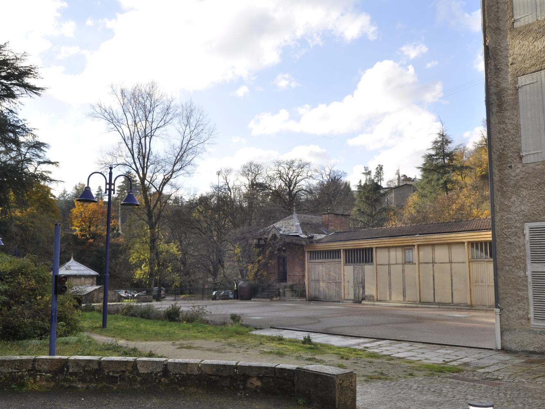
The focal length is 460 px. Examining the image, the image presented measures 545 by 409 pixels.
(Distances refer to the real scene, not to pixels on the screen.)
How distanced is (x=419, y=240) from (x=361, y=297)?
17.0 feet

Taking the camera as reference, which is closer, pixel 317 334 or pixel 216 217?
pixel 317 334

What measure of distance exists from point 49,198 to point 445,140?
35.9 m

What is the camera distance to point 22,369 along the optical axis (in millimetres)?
5668

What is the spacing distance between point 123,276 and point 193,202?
32.2 ft

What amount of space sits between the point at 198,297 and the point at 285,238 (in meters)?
8.77

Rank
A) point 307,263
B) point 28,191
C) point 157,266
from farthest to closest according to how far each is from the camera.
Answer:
1. point 157,266
2. point 307,263
3. point 28,191

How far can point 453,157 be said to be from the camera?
40.0 metres

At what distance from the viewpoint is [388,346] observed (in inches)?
394

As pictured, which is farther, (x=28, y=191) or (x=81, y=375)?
(x=28, y=191)

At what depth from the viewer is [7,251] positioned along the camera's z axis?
3200 cm

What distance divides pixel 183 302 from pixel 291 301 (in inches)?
268

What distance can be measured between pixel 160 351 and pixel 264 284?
24.4 m

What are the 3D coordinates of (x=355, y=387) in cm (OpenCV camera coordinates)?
(88, 194, 484)

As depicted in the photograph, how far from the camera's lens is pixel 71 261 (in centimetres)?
3035

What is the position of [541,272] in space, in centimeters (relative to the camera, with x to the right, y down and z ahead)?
(523, 132, 890)

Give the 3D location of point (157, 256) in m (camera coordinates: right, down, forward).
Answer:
(-9.64, 4.40, 38.19)

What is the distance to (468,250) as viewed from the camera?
20.2 meters

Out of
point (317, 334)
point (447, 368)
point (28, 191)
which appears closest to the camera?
point (447, 368)

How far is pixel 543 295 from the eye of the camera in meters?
8.83

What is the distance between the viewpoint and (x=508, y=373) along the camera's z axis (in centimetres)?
714

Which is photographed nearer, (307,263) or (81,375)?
(81,375)

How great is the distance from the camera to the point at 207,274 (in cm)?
4154
